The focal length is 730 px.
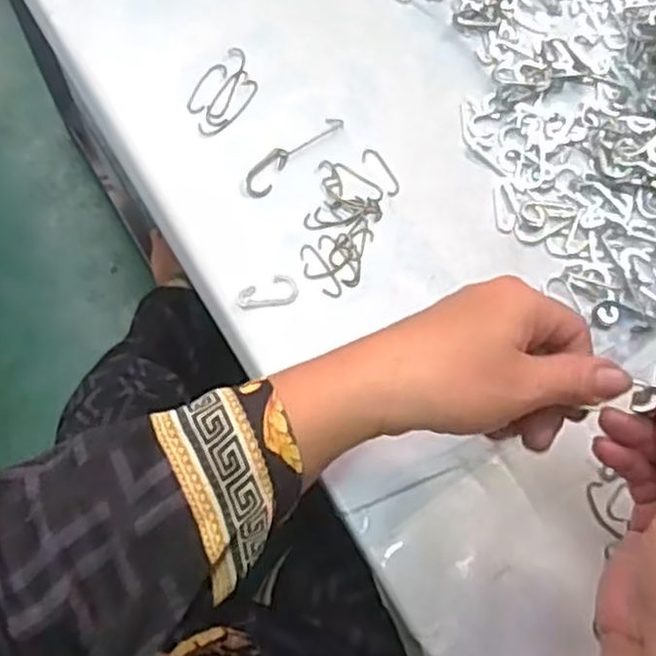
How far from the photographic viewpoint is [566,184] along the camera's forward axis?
47.3 centimetres

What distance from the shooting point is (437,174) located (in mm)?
468

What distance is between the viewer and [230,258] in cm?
43.8

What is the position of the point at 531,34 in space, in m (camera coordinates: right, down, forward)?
(0.142, -0.205, 0.496)

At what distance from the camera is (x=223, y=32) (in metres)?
0.471

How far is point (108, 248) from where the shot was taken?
4.074 feet

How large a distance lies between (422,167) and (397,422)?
0.720 ft

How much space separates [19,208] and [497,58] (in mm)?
990

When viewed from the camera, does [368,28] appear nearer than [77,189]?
Yes

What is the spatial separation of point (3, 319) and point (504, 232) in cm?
102.2

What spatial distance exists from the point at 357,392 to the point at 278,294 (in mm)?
153

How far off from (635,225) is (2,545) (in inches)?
15.50

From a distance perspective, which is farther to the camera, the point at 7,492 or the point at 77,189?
the point at 77,189

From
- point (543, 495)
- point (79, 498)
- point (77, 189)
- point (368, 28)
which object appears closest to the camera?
point (79, 498)

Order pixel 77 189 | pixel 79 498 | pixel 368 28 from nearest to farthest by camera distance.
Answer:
1. pixel 79 498
2. pixel 368 28
3. pixel 77 189

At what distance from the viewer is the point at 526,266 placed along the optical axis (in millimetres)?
460

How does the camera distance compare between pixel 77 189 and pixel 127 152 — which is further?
pixel 77 189

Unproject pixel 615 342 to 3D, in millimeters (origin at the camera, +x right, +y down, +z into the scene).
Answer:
(168, 5, 455)

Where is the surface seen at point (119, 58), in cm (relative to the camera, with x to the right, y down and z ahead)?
(-13.8, -17.9, 45.7)

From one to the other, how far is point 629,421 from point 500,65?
26.6 centimetres

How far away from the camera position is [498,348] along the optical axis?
304 millimetres

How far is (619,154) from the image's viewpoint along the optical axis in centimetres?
47.3

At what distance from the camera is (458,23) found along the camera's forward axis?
0.489 meters
